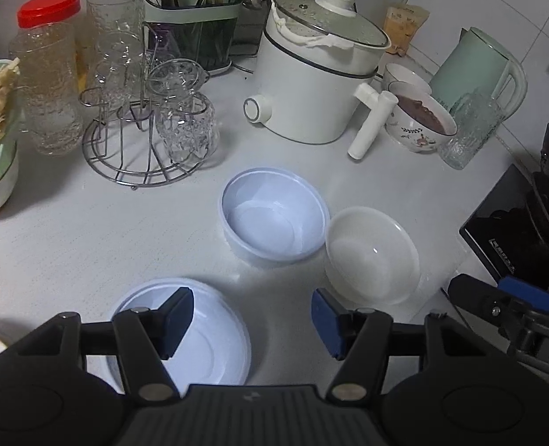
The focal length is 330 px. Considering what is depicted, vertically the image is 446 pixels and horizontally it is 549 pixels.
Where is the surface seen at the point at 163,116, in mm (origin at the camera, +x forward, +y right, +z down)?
(310, -112, -109)

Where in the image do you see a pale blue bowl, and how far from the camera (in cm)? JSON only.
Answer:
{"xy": [274, 217], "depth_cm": 38.3}

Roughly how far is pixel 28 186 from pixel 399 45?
3.265 ft

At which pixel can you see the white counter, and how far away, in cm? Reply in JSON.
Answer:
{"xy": [35, 246], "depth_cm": 27.6}

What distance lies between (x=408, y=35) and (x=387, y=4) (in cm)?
11.5

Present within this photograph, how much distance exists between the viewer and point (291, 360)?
292 millimetres

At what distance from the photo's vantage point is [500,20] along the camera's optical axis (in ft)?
1.99

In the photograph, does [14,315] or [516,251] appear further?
[516,251]

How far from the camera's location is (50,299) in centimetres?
25.4

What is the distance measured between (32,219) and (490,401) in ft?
1.29

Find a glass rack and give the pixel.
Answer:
(136, 158)

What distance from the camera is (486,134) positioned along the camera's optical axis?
1.665ft

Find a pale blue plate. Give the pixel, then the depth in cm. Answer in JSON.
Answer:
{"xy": [210, 351], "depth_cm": 27.8}

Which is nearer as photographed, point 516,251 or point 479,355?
point 479,355

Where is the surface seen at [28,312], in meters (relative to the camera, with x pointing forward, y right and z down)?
(0.238, -0.231, 0.087)

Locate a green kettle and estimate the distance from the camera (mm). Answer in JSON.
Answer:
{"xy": [478, 66], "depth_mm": 534}

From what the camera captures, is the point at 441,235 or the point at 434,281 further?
the point at 441,235

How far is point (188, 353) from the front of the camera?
27.0 cm

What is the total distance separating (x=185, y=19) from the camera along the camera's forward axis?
0.39 metres

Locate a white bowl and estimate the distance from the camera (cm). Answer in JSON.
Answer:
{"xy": [370, 255], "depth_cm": 38.7}

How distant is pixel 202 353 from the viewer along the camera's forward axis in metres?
0.27

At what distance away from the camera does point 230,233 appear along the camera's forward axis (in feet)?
1.00

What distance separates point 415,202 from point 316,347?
0.943 feet
